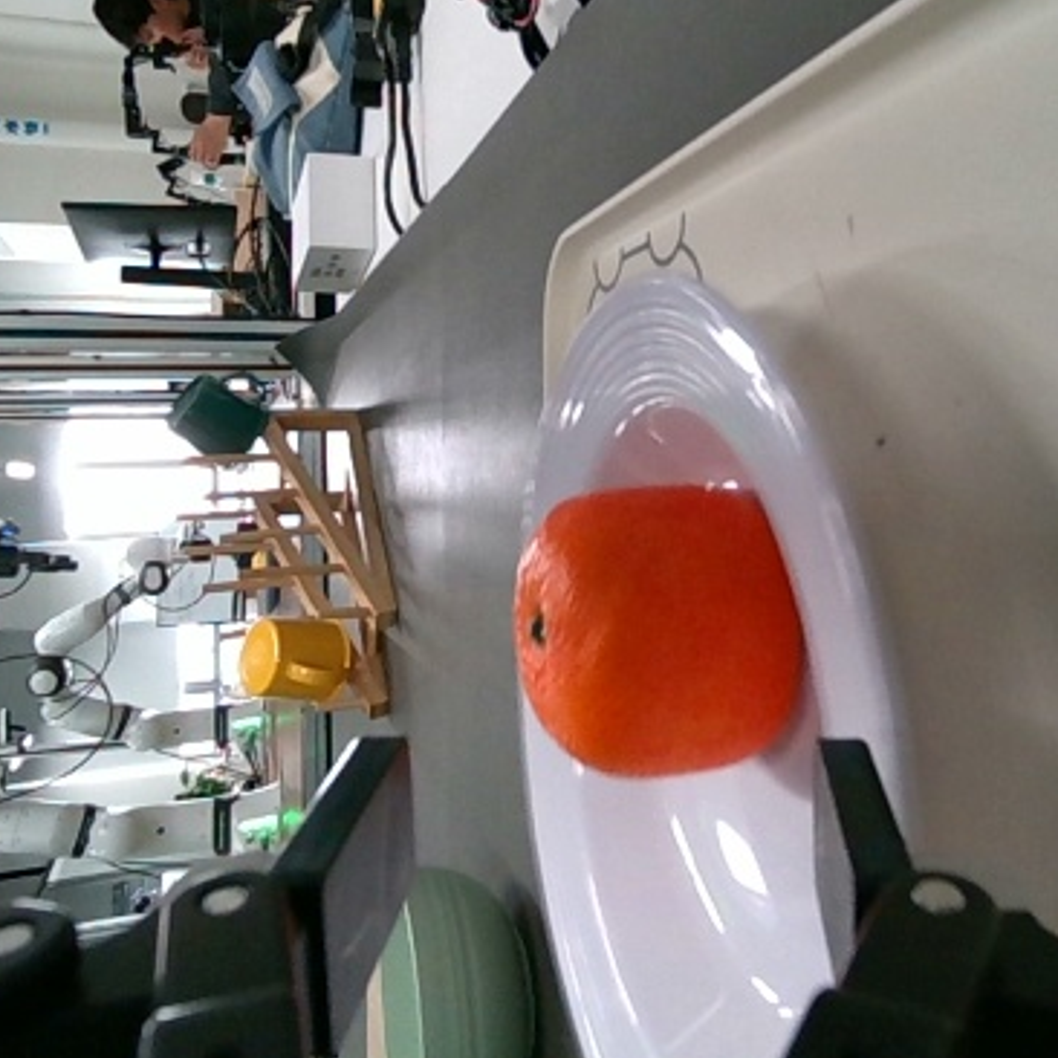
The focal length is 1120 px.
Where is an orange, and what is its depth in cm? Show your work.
Position in the image: (660, 622)
Edge pixels: (645, 485), (674, 776)
Size in the image = sqrt((674 - 645)^2 + (776 - 485)^2) = 292 px
Actual size: about 6.6 cm
Distance from the camera = focal length * actual size / size in the image = 1120 * 6.6 / 292 = 25.3 cm
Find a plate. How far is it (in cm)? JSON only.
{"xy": [628, 394], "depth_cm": 30.4}
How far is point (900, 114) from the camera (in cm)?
22.8
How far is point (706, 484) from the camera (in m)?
0.290
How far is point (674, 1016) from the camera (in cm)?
30.0
